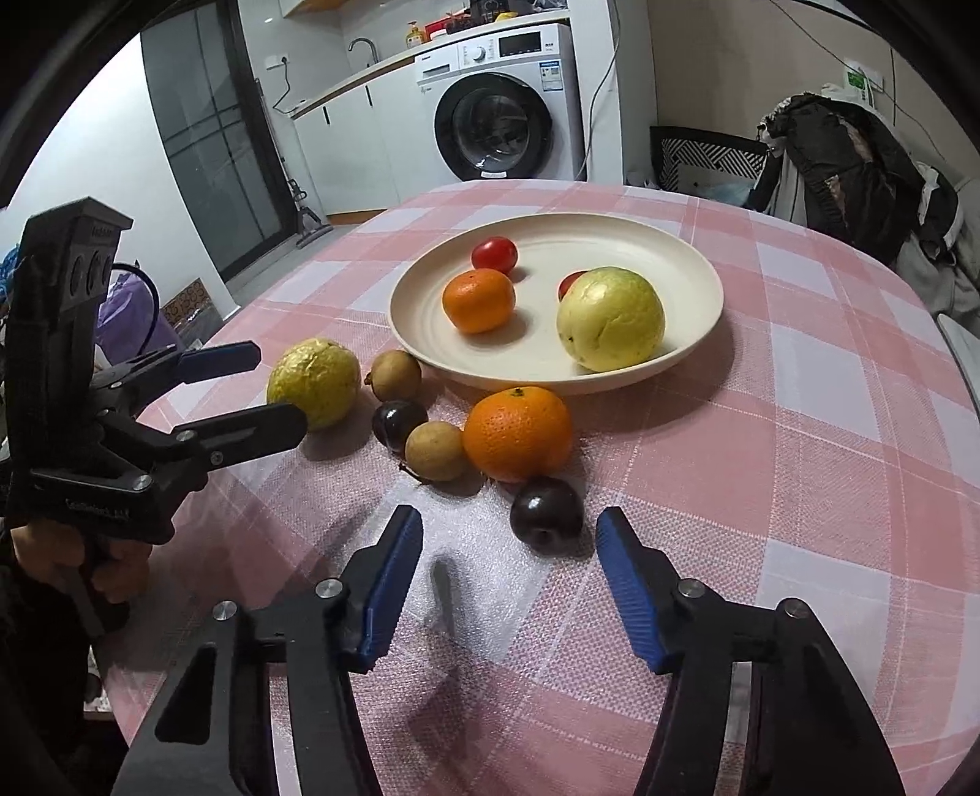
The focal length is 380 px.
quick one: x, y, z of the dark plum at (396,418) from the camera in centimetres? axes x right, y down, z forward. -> (-4.7, -0.3, 15.3)
